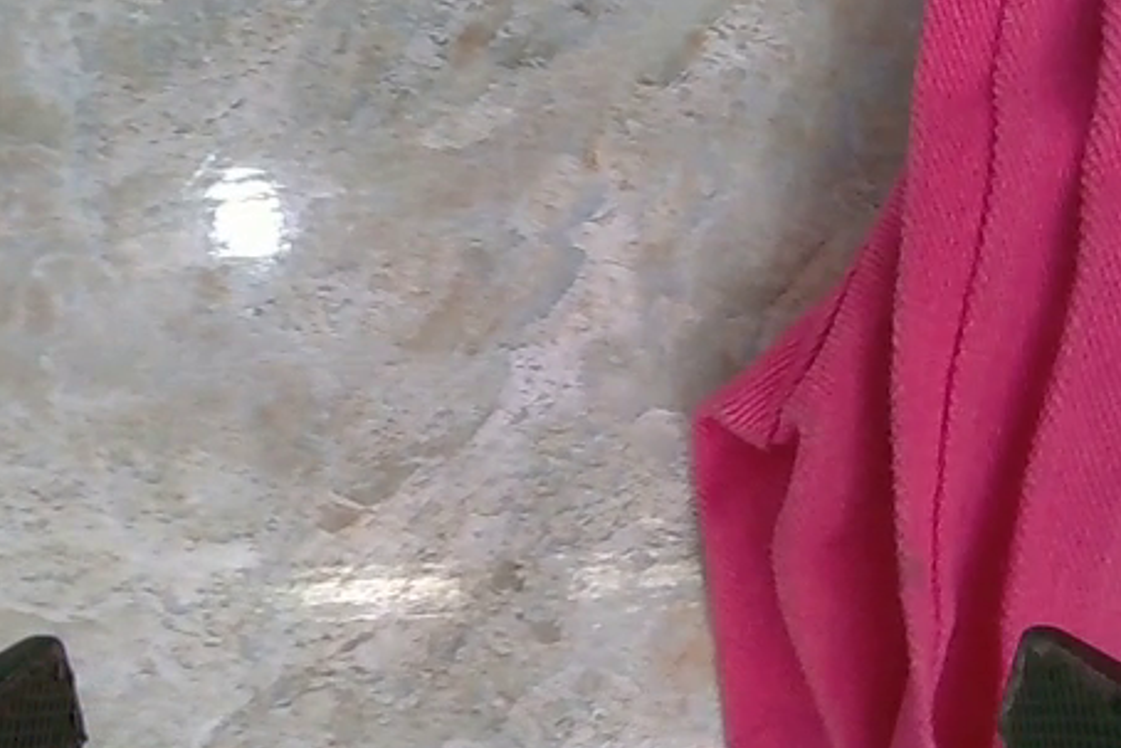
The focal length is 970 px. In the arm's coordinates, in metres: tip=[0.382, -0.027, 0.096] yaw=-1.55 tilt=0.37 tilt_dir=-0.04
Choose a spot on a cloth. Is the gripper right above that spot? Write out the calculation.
Cloth: at (1048, 408)
Where the gripper would land: (528, 483)
Error right in the image ≈ 0.088 m
Error up in the image ≈ 0.016 m
Image right, in the arm's axes = (cos(yaw), sin(yaw)) = (cos(-1.55), sin(-1.55)) = (0.021, -1.000)
Image up, in the arm's axes = (-sin(yaw), cos(yaw)) = (1.000, 0.021)
Move = error right · image right + error up · image up = 0.088 · (0.021, -1.000) + 0.016 · (1.000, 0.021) = (0.018, -0.088) m
Goal = tip + move = (0.382, -0.027) + (0.018, -0.088) = (0.400, -0.115) m
Distance to move = √(0.018² + (-0.088)²) = 0.090 m
Lined up (within 0.02 m)? 0.090 ≥ 0.02, so no
